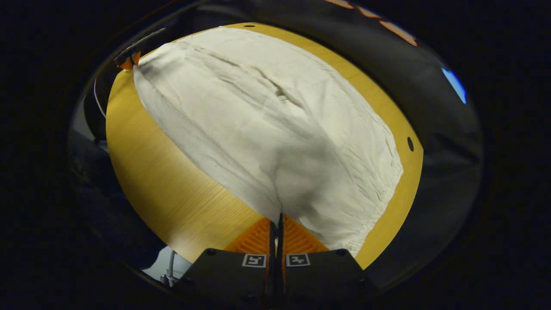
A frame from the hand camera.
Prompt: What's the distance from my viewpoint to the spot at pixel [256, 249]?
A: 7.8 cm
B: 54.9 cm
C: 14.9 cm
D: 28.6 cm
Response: A

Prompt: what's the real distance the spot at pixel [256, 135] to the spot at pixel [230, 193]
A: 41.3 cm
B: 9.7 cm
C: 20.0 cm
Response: B

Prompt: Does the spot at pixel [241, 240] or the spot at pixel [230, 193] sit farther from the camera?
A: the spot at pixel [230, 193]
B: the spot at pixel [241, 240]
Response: A

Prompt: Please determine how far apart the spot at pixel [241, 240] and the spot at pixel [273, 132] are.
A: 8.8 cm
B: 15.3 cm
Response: B

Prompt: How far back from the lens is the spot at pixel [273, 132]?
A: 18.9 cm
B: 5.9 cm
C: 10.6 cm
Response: A

